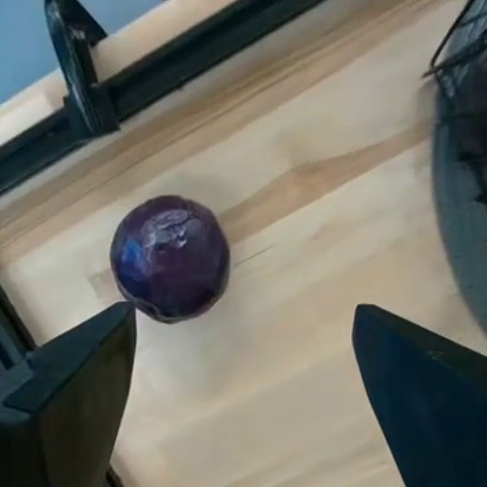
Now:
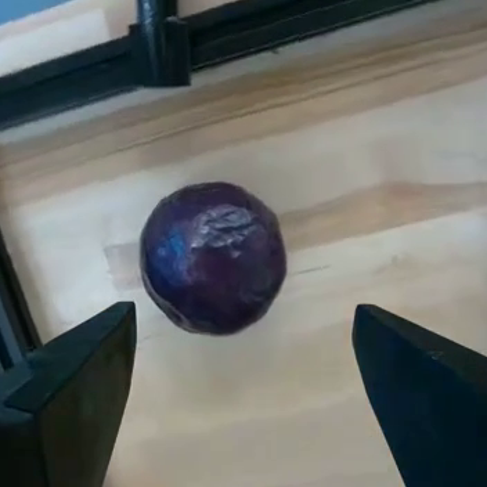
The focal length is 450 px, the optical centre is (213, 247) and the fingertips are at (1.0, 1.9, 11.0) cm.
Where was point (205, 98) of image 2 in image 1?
[137, 138]
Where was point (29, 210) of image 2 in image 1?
[21, 264]
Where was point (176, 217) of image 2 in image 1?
[129, 229]
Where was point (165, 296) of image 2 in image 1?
[137, 294]
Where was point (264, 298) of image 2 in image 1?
[217, 275]
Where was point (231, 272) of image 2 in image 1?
[181, 259]
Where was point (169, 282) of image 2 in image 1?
[135, 279]
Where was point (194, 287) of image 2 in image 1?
[154, 276]
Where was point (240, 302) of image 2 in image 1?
[195, 282]
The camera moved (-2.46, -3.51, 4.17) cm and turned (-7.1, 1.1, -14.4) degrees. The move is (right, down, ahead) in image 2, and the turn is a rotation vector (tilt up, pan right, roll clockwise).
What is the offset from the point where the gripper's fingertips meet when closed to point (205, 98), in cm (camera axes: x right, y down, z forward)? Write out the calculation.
Match in image 1: (137, 138)
Lens distortion: small
Corrected for the turn = (137, 138) rotated by (7.1, -1.1, 14.4) degrees = (163, 59)
Shift in x = 163 - 205 = -42 px
Pixels from centre = 163 - 213 = -50 px
Depth = (focal length × move right - pixels from centre × move ahead) / shift = (450 × (-2.46) - (-50) × 4.17) / (-42) = (-1107 - (-208.5)) / (-42) = -898.5 / (-42) = 21.4 cm
Right of the camera = (x - centre x) × depth / focal length = (205 - 213) × 21.4 / 450 = -0.4 cm
Down from the camera = (y - centre y) × depth / focal length = (98 - 247) × 21.4 / 450 = -7.1 cm
From the fingertips = (right, down, depth) - fingertips = (-0.4, -7.1, 21.4) - (1.0, 1.9, 11.0) = (-1.4, -9.0, 10.4) cm
Between the fingers? no
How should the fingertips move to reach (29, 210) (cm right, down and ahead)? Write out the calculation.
Match in image 1: (21, 264)
Lens distortion: small
Corrected for the turn = (21, 264) rotated by (7.1, -1.1, 14.4) degrees = (18, 158)
Shift in y = 158 - 210 = -52 px
Pixels from centre = 158 - 247 = -89 px
Depth = (focal length × move down - pixels from centre × move ahead) / shift = (450 × (-3.51) - (-89) × 4.17) / (-52) = (-1579.5 - (-371.13)) / (-52) = -1208.37 / (-52) = 23.2 cm
Right of the camera = (x - centre x) × depth / focal length = (29 - 213) × 23.2 / 450 = -9.5 cm
Down from the camera = (y - centre y) × depth / focal length = (210 - 247) × 23.2 / 450 = -1.9 cm
From the fingertips = (right, down, depth) - fingertips = (-9.5, -1.9, 23.2) - (1.0, 1.9, 11.0) = (-10.5, -3.8, 12.2) cm
Between the fingers? no
